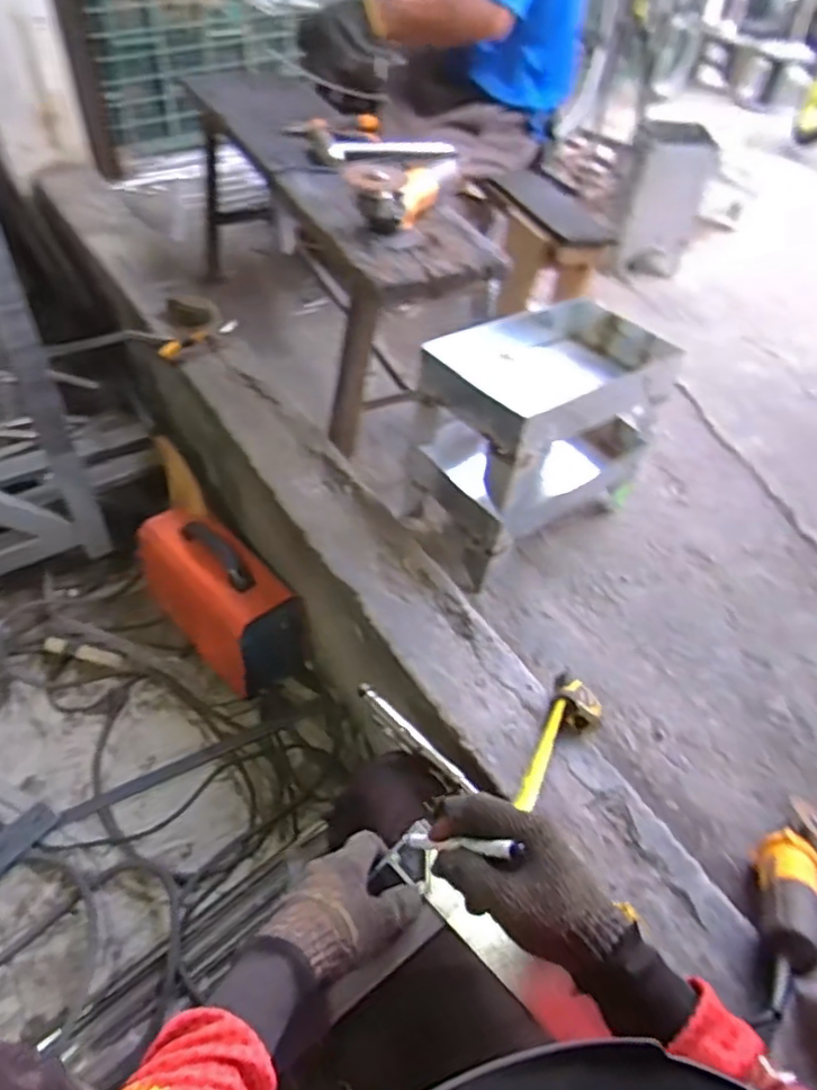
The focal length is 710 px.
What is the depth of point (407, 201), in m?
1.093
